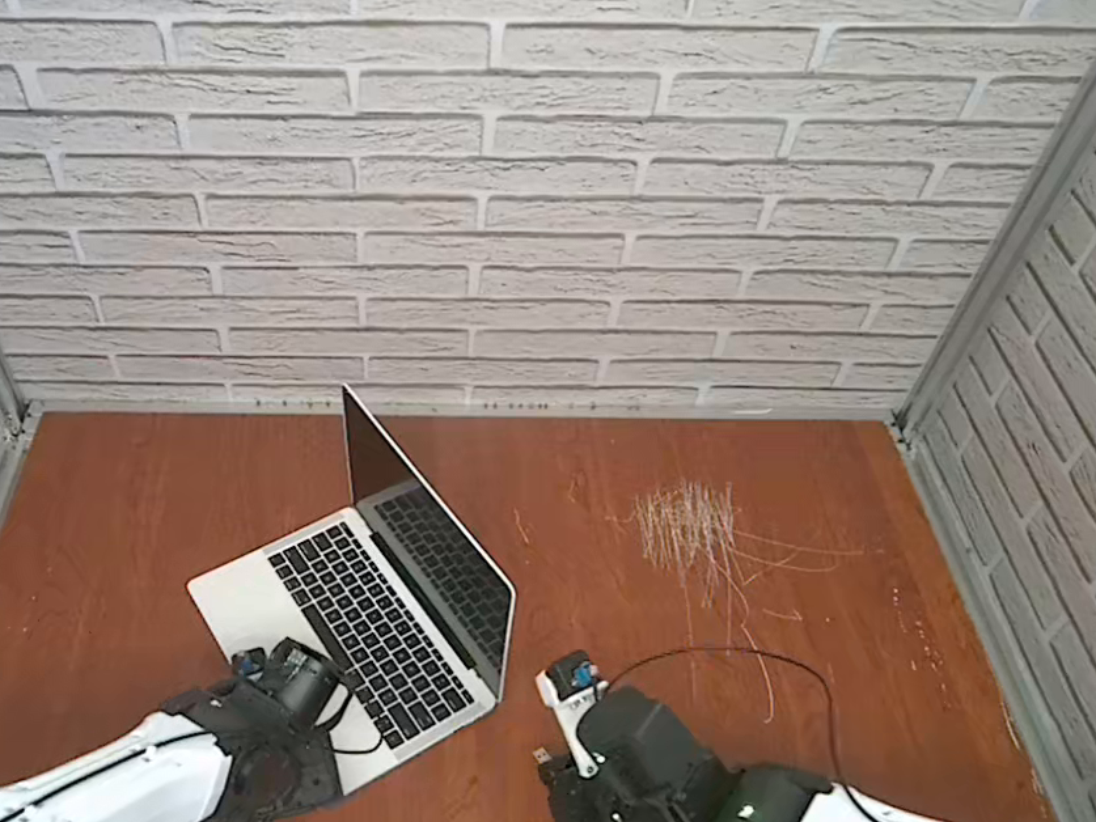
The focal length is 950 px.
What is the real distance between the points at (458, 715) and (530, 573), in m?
0.200
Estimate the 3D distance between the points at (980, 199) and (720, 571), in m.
0.488
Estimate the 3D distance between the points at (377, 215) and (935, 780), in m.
0.822
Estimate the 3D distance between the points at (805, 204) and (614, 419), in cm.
34.3
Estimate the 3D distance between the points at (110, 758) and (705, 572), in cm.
72.8
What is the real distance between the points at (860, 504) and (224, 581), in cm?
76.4
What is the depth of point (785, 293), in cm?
112.6
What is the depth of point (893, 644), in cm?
102.8
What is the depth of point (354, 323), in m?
1.171
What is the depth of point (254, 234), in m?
1.075
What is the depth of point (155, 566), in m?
1.089
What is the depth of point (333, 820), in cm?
89.4
